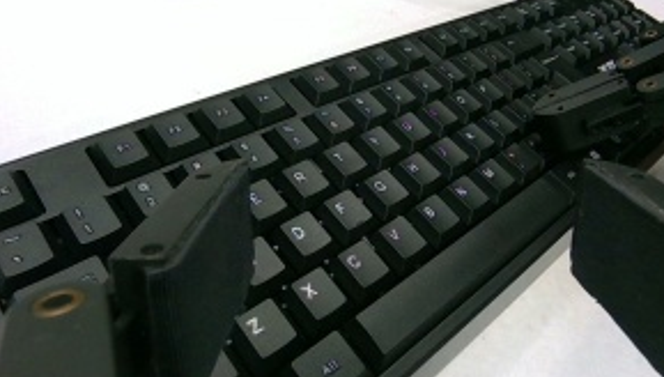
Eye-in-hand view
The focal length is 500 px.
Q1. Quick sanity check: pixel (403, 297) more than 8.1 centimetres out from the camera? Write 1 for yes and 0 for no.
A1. 1

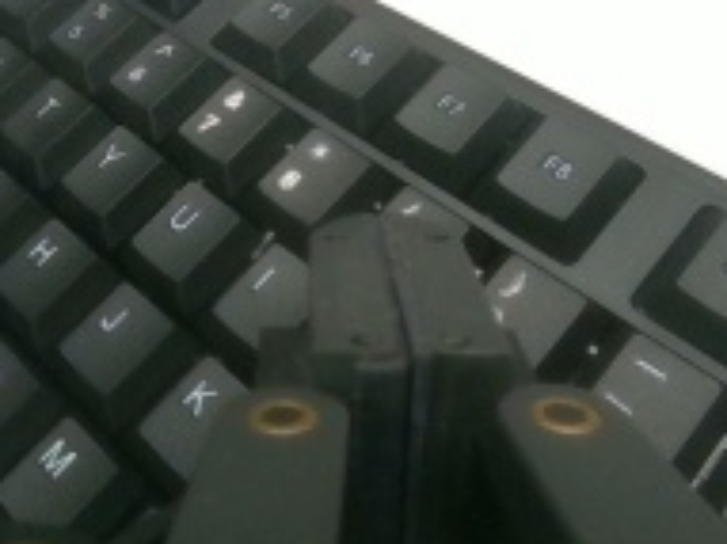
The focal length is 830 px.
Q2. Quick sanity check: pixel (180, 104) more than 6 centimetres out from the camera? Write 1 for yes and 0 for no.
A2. 1

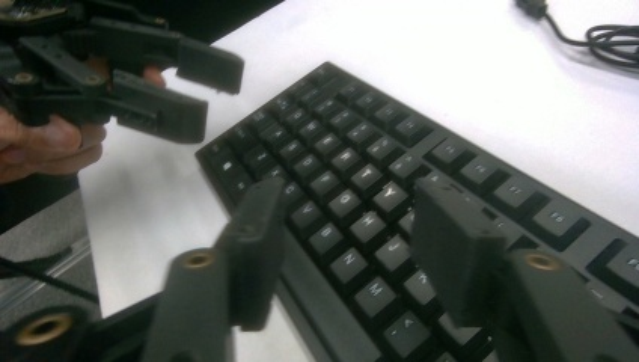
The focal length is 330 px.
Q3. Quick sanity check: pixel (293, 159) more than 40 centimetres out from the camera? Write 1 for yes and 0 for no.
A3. 0

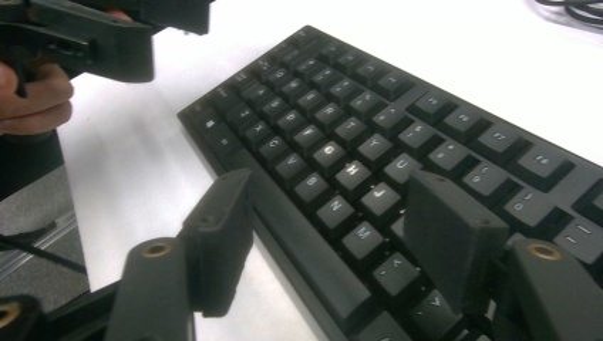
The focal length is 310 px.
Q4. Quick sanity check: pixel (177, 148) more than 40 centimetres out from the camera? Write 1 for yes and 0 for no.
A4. 0

